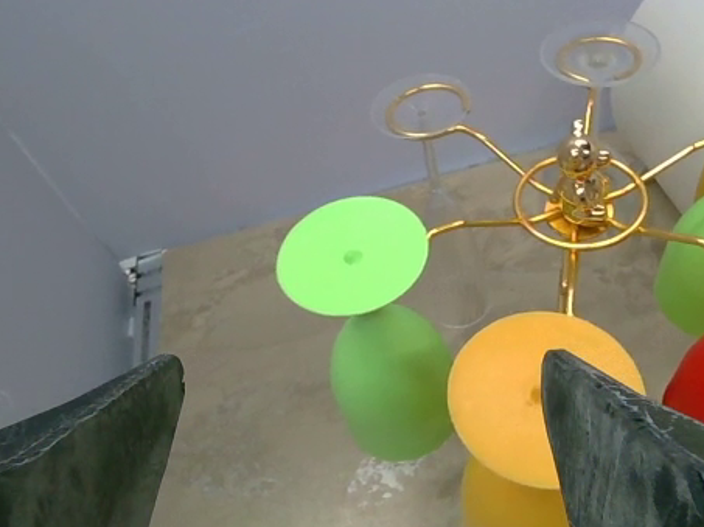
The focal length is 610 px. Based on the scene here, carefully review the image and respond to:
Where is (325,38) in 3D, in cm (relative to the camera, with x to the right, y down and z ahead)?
(-2.6, -22.7, 61.2)

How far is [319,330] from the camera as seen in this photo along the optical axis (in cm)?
64.7

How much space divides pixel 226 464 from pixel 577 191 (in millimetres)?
430

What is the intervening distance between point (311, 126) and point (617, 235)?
44.7 cm

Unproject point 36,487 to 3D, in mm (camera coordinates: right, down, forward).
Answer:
(-45, 32, 89)

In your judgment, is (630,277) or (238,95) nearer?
(630,277)

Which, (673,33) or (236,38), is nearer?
(673,33)

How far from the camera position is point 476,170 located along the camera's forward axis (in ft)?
2.43

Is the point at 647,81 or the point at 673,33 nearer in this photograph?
the point at 673,33

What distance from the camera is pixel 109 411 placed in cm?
11.1

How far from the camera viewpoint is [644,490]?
0.09m

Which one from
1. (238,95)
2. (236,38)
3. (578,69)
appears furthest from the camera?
(238,95)

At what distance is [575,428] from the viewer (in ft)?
0.39

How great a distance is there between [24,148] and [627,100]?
0.61 metres

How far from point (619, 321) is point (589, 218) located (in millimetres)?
325

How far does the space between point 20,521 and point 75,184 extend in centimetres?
67.1

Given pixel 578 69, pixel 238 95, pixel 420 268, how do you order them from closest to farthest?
pixel 420 268, pixel 578 69, pixel 238 95

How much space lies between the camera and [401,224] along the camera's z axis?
30.2 centimetres

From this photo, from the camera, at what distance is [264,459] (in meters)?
0.57

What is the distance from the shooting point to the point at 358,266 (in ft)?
0.97

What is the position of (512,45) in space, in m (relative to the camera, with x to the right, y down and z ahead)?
(0.175, -0.238, 0.648)

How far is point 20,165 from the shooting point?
0.63m

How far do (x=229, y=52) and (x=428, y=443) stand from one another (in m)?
0.43
